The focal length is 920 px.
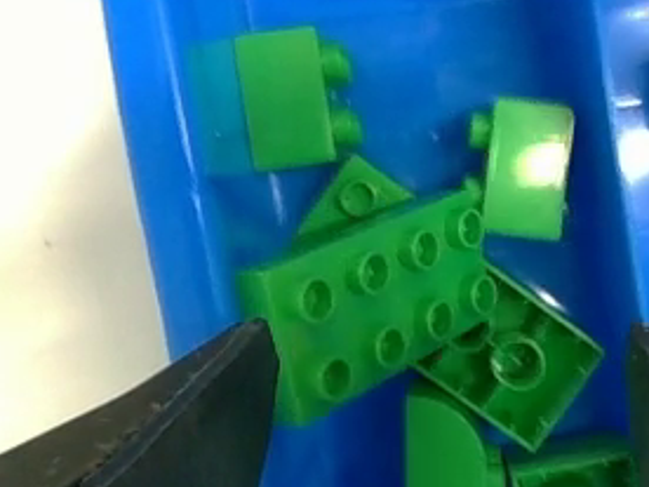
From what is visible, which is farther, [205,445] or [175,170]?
[175,170]

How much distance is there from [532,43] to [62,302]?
144 mm

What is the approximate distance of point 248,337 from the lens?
0.472 ft

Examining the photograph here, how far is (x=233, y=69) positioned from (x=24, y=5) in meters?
0.07

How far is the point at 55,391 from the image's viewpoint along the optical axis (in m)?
0.27

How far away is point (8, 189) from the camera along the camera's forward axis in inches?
10.33

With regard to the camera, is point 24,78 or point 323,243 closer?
point 323,243

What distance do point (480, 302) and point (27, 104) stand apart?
0.13 metres

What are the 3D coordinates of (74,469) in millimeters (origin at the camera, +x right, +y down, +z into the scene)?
(-23, 22, 94)

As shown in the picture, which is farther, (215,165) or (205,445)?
(215,165)

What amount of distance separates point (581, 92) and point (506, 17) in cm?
4.0

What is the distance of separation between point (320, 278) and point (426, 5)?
3.66 inches

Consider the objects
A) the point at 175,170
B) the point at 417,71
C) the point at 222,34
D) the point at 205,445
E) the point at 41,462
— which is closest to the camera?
the point at 41,462

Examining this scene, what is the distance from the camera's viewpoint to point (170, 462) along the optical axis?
0.356ft

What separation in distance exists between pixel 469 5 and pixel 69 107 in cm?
10.9

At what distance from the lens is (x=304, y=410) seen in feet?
0.60

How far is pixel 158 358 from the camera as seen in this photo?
10.28 inches

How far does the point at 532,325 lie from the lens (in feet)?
0.74

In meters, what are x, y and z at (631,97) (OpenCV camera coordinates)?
(0.081, -0.039, 0.235)

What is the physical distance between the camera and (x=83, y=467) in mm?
94

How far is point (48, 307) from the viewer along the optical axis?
0.866 feet

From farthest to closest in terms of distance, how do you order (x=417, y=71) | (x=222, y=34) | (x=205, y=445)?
(x=417, y=71), (x=222, y=34), (x=205, y=445)

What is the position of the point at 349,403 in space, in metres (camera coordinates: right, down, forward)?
(0.007, 0.043, 0.250)
